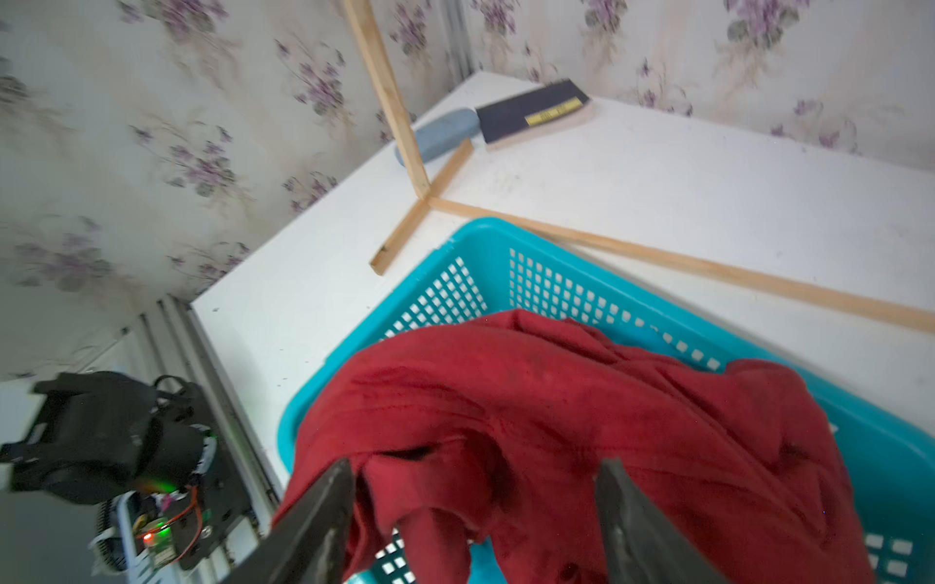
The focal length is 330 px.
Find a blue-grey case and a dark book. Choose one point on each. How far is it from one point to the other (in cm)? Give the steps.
Blue-grey case: at (439, 134), depth ~ 57.2 cm
Dark book: at (531, 113), depth ~ 57.3 cm
Offset across the image ~ 16.3 cm
Depth offset = 57.3 - 57.2 = 0.1 cm
Total distance = sqrt(offset across the image**2 + depth offset**2) = sqrt(16.3**2 + 0.1**2) = 16.3 cm
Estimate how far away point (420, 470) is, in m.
0.15
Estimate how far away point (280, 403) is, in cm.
39.2
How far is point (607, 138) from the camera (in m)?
0.52
